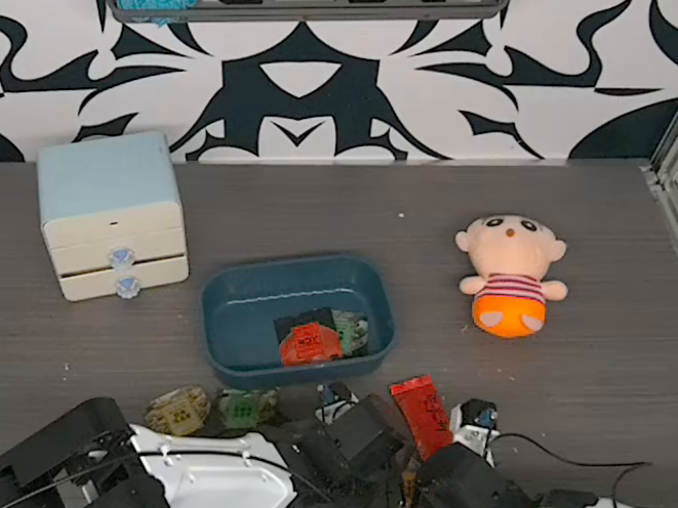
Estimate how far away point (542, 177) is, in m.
1.249
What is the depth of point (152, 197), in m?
0.978
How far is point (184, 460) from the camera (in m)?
0.540
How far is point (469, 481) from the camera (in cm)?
67.7
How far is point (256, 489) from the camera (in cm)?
60.8
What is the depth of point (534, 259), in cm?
102.0
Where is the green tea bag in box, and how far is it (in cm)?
(354, 330), 102.6 cm
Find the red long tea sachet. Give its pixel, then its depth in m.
(421, 406), 0.952 m
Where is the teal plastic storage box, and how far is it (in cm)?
(243, 301), 105.3 cm
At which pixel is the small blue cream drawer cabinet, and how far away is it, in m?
(113, 218), 0.968 m
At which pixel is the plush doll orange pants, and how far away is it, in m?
(510, 289), 1.006 m
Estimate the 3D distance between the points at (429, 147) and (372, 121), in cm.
11.2
